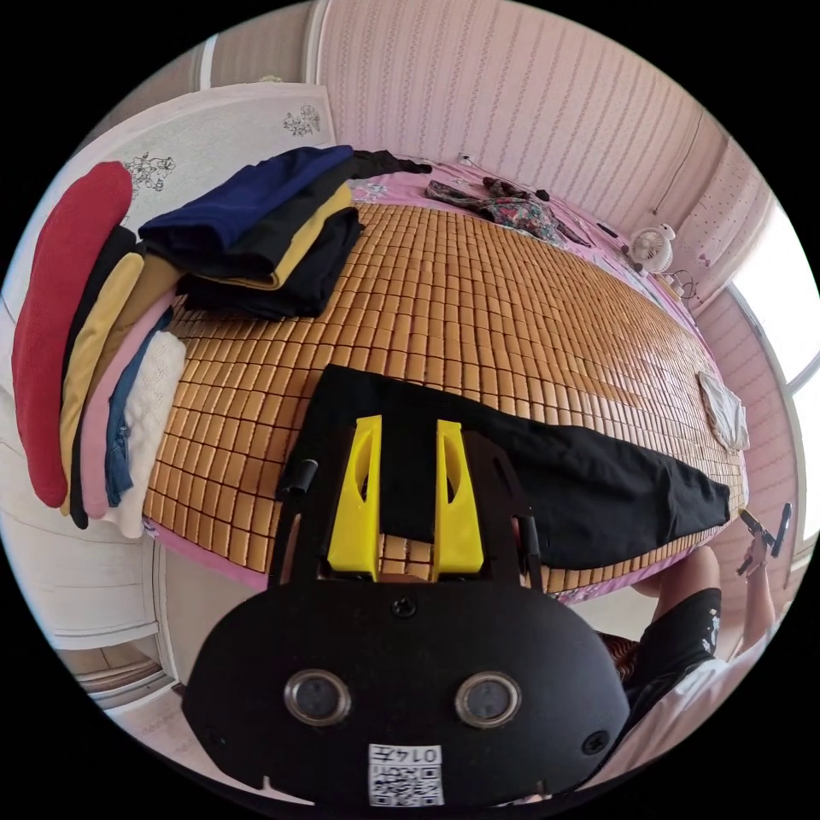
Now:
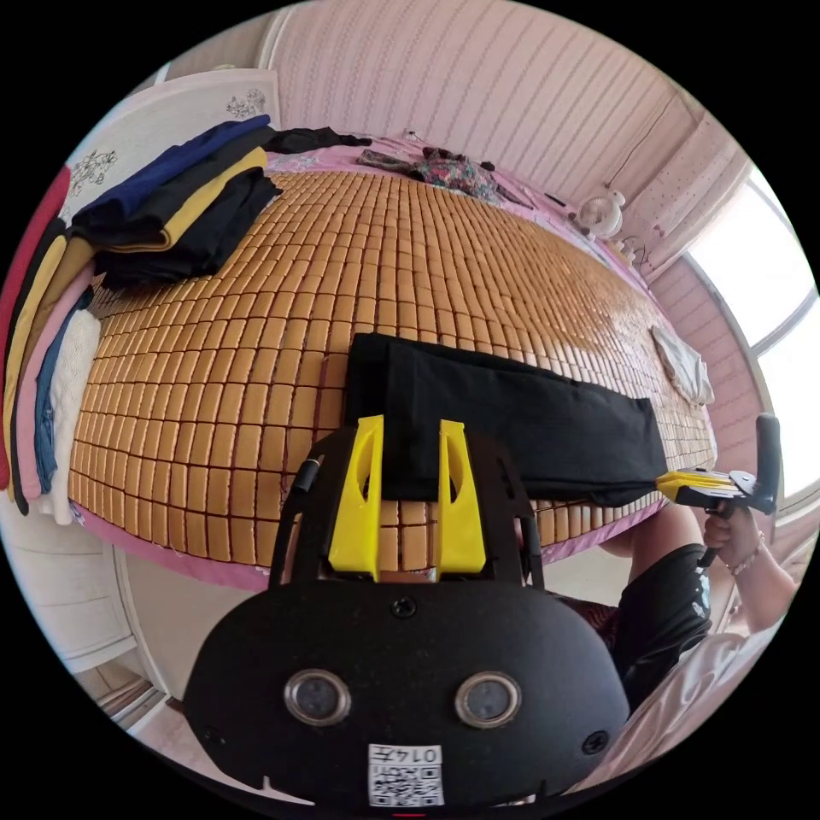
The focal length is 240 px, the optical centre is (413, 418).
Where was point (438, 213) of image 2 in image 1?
[514, 262]
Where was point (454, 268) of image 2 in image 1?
[536, 329]
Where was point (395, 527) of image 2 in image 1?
hidden
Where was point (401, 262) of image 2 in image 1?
[492, 323]
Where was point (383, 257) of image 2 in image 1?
[477, 317]
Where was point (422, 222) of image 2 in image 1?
[503, 274]
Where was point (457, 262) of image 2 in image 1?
[538, 322]
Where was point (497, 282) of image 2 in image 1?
[571, 342]
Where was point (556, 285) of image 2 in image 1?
[618, 339]
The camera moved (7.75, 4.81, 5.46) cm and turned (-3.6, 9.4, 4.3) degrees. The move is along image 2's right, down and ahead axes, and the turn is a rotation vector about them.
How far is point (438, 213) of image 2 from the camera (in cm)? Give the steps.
Match in image 1: (514, 262)
Lens distortion: too large to triangulate
Depth by eye ≈ 42.9 cm
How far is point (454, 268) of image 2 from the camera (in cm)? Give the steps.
Match in image 1: (536, 329)
Lens distortion: too large to triangulate
Depth by eye ≈ 35.1 cm
